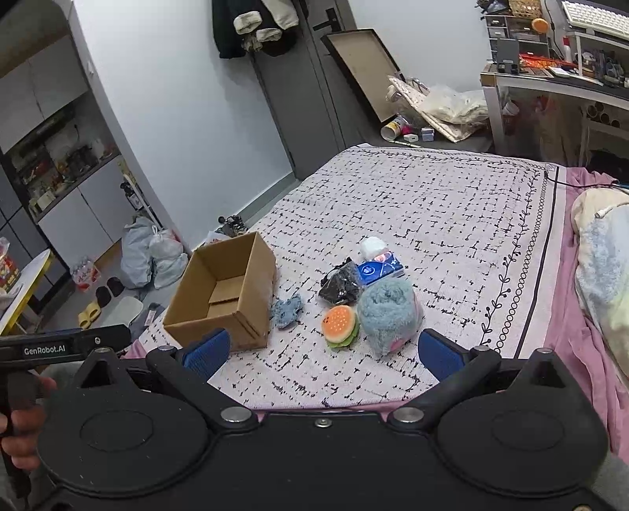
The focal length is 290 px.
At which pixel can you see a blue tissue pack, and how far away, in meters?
[380, 270], 0.449 meters

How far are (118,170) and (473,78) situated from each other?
8.441 ft

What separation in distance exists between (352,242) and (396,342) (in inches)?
10.30

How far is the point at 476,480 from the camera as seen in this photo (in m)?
0.034

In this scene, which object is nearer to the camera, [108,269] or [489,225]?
[489,225]

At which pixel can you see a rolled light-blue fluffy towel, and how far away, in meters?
(389, 315), 0.331 meters

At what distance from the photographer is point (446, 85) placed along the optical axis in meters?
0.983

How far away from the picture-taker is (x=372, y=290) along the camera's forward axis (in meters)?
0.364

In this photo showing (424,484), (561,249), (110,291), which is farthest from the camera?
(110,291)

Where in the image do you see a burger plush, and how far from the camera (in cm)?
(340,325), 38.2 cm

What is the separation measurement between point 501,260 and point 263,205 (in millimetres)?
1615

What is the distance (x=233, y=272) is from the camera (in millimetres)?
588

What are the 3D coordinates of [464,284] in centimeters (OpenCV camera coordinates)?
(20.4, 3.8, 38.9)

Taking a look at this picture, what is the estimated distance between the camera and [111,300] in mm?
1574

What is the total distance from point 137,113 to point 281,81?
2.736 ft

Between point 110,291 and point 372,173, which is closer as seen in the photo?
point 372,173

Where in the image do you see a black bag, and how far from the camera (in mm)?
(341, 287), 436 mm

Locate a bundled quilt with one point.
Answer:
(606, 267)

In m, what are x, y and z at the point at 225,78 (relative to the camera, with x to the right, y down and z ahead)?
(-0.560, -1.027, 1.381)

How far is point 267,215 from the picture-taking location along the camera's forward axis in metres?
0.744

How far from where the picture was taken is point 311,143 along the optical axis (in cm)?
170.2

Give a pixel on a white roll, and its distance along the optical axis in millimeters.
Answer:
(372,248), 486 millimeters

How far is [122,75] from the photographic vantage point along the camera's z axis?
95.1 cm
